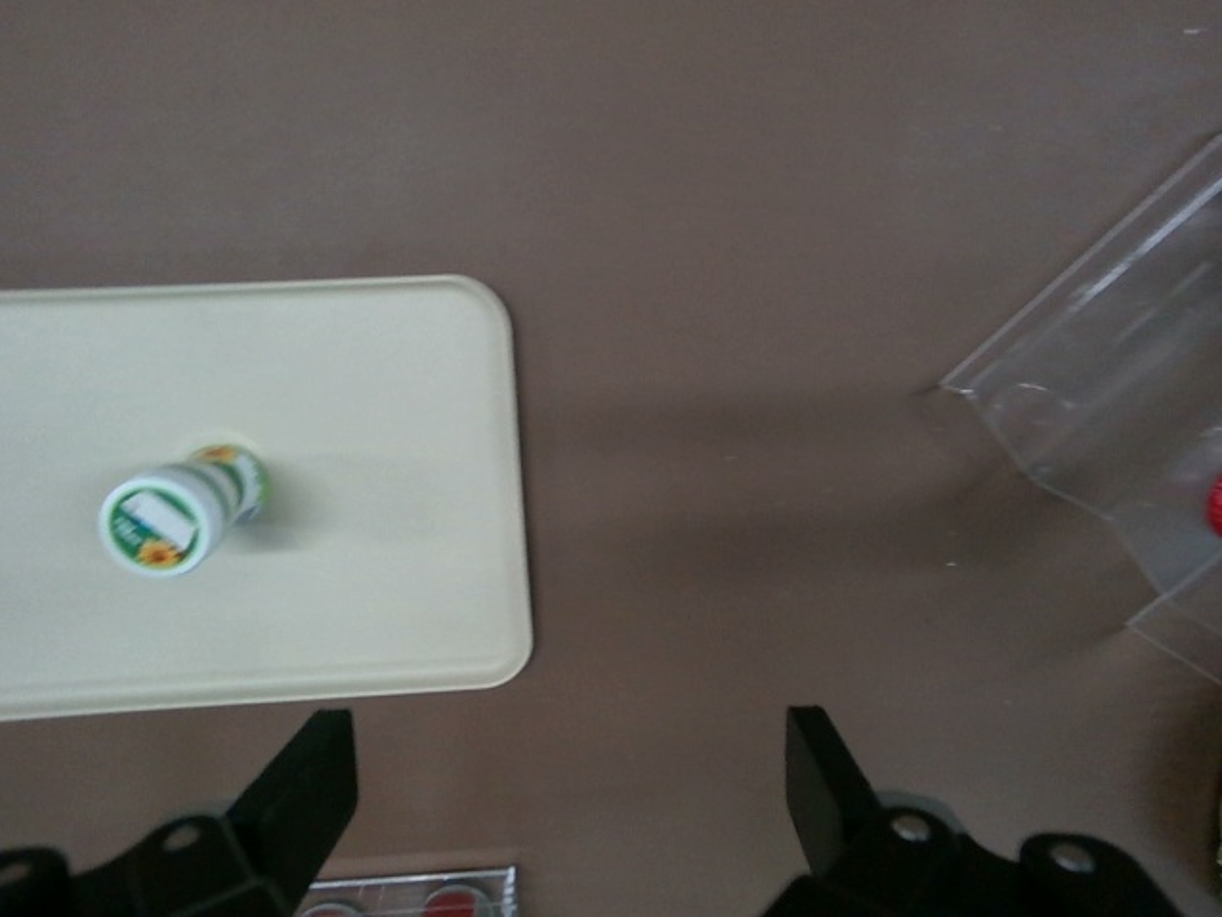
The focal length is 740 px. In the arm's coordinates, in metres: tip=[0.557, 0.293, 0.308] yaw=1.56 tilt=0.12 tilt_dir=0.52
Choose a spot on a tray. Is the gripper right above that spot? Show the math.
Tray: pixel (422, 591)
Where the gripper would land: (574, 427)
Gap right in the image ≈ -0.103 m
Gap up in the image ≈ -0.106 m
Image right, in the arm's axes = (cos(yaw), sin(yaw)) = (cos(1.56), sin(1.56)) = (0.011, 1.000)
Image up, in the arm's axes = (-sin(yaw), cos(yaw)) = (-1.000, 0.011)
Move = gap right × image right + gap up × image up = -0.103 × (0.011, 1.000) + (-0.106) × (-1.000, 0.011) = (0.105, -0.104) m
Goal = tip + move = (0.557, 0.293) + (0.105, -0.104) = (0.662, 0.189) m
Length of the move = √(0.105² + (-0.104)²) = 0.148 m
Lined up (within 0.02 m)? 0.148 ≥ 0.02, so no
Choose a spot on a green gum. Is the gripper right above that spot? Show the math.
Green gum: pixel (184, 509)
Where the gripper would land: (574, 427)
Gap right in the image ≈ -0.201 m
Gap up in the image ≈ -0.020 m
Image right, in the arm's axes = (cos(yaw), sin(yaw)) = (cos(1.56), sin(1.56)) = (0.011, 1.000)
Image up, in the arm's axes = (-sin(yaw), cos(yaw)) = (-1.000, 0.011)
Move = gap right × image right + gap up × image up = -0.201 × (0.011, 1.000) + (-0.020) × (-1.000, 0.011) = (0.018, -0.201) m
Goal = tip + move = (0.557, 0.293) + (0.018, -0.201) = (0.575, 0.092) m
Length of the move = √(0.018² + (-0.201)²) = 0.202 m
Lined up (within 0.02 m)? 0.202 ≥ 0.02, so no
